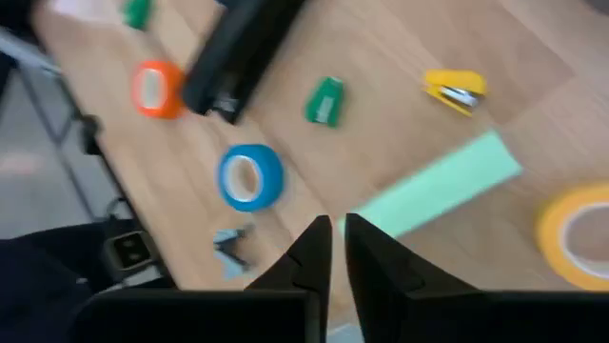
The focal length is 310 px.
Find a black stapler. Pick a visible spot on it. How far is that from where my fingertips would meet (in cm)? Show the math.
Where the fingertips would meet: pixel (335, 225), depth: about 10.9 cm
Black stapler: pixel (252, 25), depth: about 23.8 cm
Ahead = object depth - fingertip depth = 23.8 - 10.9 = 12.9 cm
Right of the fingertips: about -5.2 cm
Down from the fingertips: about -13.3 cm
Distance = sqrt(ahead^2 + right^2 + down^2) = sqrt(12.9^2 + (-5.2)^2 + (-13.3)^2) = 19.2 cm
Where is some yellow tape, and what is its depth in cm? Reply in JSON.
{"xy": [584, 198], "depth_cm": 16.7}
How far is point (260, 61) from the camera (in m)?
0.28
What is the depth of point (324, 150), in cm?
26.5
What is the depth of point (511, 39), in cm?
19.2
